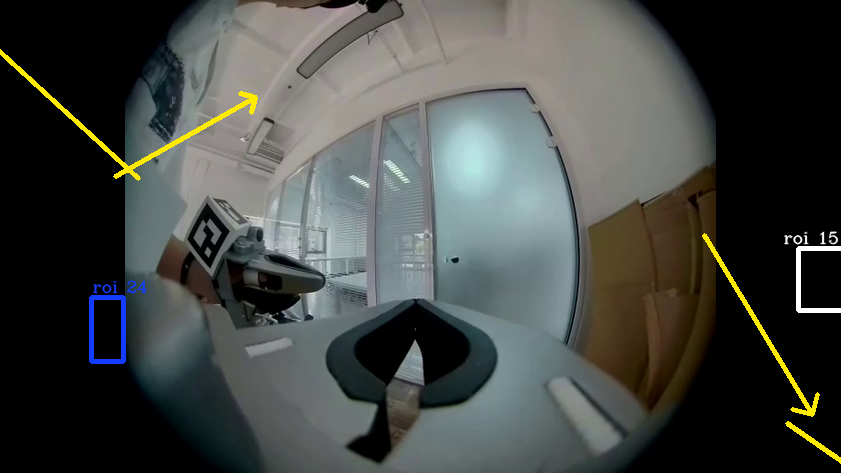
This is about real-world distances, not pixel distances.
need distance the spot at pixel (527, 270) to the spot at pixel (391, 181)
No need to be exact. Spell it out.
one hundred centimetres
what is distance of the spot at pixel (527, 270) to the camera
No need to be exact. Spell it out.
sixty-one centimetres
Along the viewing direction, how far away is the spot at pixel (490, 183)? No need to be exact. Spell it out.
seventy-two centimetres
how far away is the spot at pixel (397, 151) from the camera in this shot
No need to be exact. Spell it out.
ninety-five centimetres
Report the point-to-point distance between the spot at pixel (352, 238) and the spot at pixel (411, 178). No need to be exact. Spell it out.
sixty-four centimetres
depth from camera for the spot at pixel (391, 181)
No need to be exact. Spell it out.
ninety-four centimetres
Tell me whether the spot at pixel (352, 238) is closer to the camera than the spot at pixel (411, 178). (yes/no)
no
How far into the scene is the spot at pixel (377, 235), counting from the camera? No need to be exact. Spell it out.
ninety-three centimetres
